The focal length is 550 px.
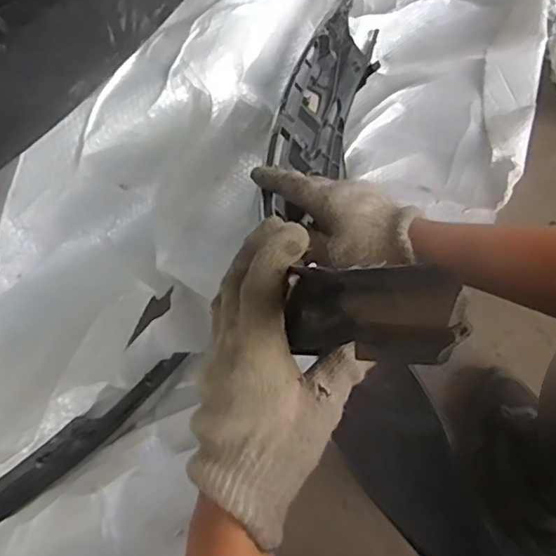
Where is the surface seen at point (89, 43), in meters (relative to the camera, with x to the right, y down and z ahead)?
(-0.283, -0.358, 0.837)

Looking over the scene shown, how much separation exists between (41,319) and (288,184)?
0.631m

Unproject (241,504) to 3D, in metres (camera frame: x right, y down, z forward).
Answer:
(-0.017, 0.112, 0.287)

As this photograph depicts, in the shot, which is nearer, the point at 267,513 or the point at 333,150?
the point at 267,513

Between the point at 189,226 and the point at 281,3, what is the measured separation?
1.511 feet

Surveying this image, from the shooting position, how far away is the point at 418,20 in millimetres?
1235

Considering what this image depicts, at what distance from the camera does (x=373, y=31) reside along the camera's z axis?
1.146m

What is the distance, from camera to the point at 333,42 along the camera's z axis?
101.2cm

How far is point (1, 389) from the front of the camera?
88.9 centimetres

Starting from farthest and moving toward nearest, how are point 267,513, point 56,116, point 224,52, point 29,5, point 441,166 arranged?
point 441,166
point 224,52
point 56,116
point 29,5
point 267,513

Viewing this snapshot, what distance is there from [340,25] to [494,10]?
39.9 centimetres

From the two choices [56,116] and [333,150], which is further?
[333,150]

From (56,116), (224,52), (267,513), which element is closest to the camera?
(267,513)

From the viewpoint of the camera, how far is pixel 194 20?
3.245ft

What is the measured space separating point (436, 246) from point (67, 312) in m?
0.709

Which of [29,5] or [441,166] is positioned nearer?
[29,5]

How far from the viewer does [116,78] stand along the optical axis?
903mm

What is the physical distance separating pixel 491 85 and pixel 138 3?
27.57 inches

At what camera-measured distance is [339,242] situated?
439mm

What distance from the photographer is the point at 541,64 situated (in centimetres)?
105.8

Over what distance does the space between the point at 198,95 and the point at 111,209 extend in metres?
0.254

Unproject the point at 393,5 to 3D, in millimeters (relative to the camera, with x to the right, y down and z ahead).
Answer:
(280, -658, 1267)

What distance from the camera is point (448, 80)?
109.9cm
